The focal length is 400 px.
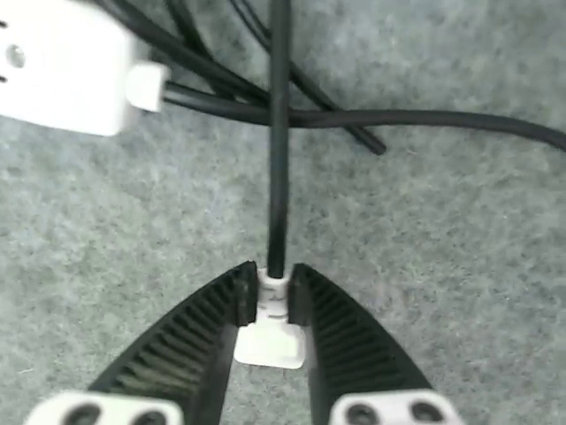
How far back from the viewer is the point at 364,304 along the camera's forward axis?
14.0 centimetres

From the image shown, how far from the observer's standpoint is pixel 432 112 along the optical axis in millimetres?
109

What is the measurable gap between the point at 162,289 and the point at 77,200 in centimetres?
4.0

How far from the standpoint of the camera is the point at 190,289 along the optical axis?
13.8cm

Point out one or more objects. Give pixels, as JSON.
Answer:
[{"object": "black cords", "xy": [279, 133]}]

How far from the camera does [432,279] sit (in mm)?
136

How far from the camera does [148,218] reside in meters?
0.128

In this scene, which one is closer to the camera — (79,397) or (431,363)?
(79,397)

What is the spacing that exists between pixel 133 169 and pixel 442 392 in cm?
13.9

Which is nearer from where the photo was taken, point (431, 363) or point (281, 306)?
point (281, 306)

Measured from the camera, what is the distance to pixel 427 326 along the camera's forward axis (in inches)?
5.65

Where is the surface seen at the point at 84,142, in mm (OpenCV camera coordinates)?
(-61, -21, 119)

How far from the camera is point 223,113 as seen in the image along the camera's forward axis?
0.340 feet

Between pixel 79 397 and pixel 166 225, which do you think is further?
pixel 166 225

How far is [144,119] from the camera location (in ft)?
0.381

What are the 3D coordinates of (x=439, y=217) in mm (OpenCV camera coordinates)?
(47, 1, 128)

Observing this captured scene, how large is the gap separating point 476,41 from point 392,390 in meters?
0.092

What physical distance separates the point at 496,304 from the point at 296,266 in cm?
7.3
